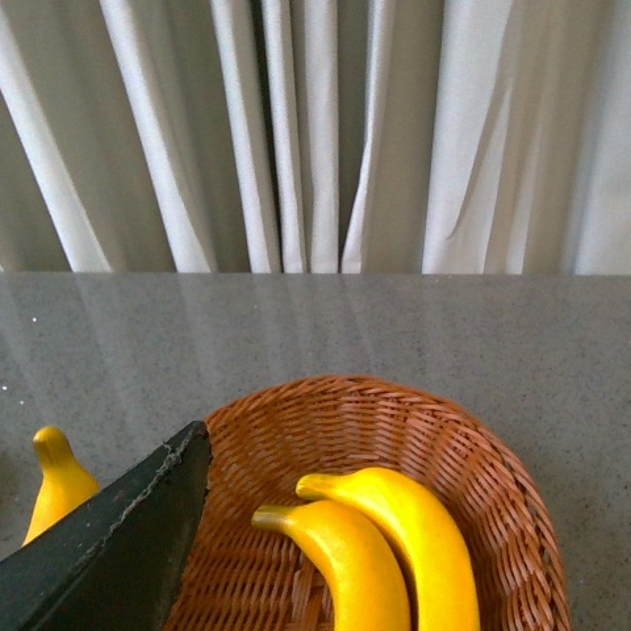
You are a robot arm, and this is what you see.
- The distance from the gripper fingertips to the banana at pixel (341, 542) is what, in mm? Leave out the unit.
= 212
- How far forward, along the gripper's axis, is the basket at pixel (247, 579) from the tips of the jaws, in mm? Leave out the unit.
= 116
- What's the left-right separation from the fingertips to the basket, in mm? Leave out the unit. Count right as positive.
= -90
